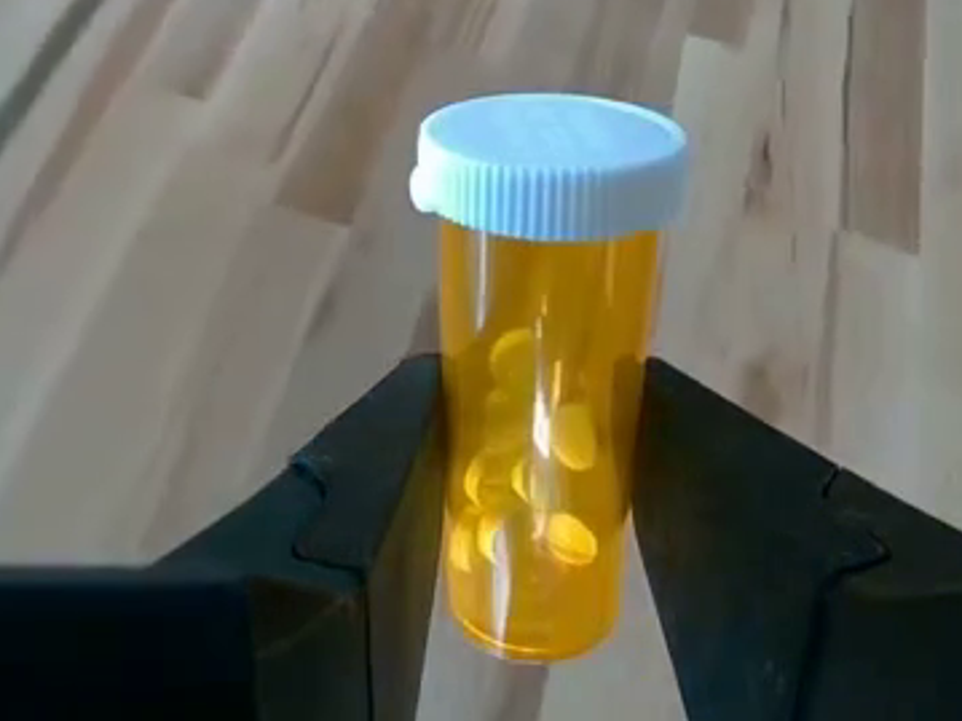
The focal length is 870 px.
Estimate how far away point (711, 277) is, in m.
0.41
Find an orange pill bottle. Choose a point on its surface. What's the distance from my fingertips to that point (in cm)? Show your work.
Where the fingertips would meet: at (550, 399), depth ≈ 11.0 cm
Orange pill bottle: at (550, 170), depth ≈ 7.8 cm
Ahead = object depth - fingertip depth = 7.8 - 11.0 = -3.2 cm
Right of the fingertips ≈ -0.3 cm
Down from the fingertips ≈ -2.6 cm
Distance = √(ahead² + right² + down²) = √((-3.2)² + (-0.3)² + (-2.6)²) = 4.1 cm
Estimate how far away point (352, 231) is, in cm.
40.1
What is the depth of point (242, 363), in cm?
36.7
